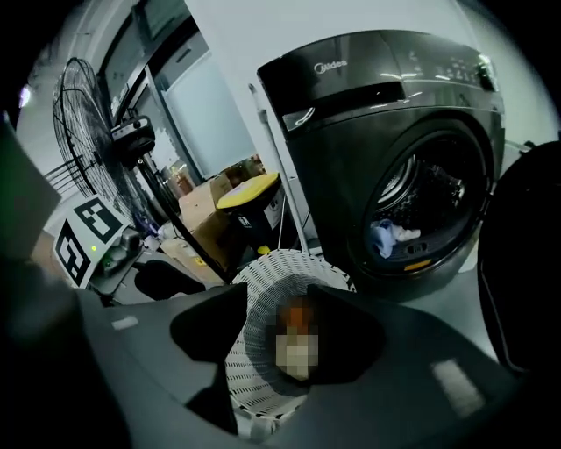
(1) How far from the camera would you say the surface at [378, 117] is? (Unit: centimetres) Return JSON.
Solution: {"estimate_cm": 13.5}
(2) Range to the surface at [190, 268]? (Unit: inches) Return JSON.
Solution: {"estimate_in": 37.2}
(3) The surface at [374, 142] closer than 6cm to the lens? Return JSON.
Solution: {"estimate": false}
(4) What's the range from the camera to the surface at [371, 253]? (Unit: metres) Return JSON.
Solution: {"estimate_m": 0.308}
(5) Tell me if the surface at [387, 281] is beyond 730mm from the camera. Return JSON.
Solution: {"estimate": false}
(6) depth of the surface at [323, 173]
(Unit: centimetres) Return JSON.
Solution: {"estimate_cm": 21.5}
